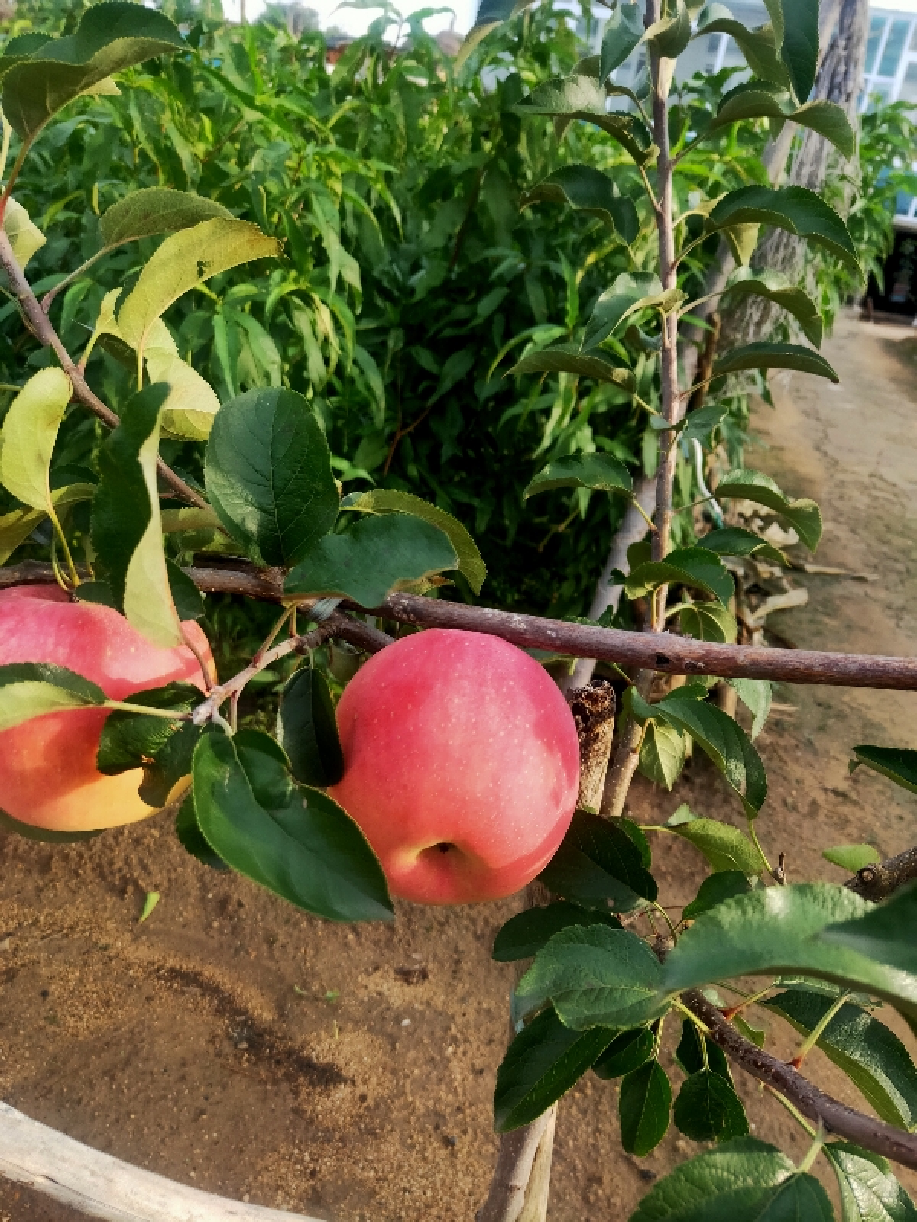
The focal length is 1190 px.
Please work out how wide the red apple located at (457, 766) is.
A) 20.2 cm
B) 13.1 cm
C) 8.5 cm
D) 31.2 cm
C
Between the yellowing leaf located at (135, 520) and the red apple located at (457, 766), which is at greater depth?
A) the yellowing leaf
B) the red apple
B
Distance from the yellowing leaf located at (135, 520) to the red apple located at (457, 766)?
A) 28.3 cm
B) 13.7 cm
B
